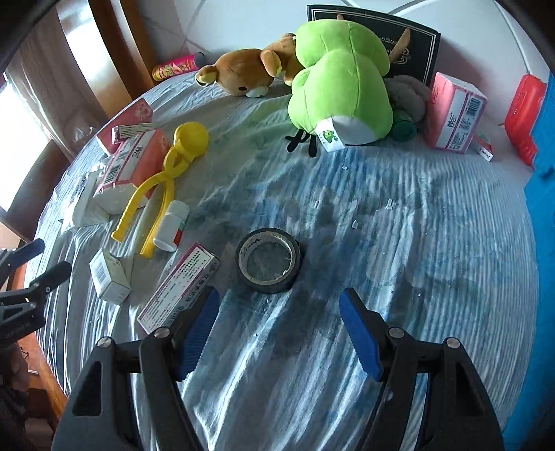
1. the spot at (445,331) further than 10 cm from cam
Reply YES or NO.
YES
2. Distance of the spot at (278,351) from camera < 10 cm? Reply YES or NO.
NO
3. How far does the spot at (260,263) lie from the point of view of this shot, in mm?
187 mm
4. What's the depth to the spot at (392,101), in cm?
22.8 cm
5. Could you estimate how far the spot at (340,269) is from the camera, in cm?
18.0 cm
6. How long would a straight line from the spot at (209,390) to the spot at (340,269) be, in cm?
15.7 cm
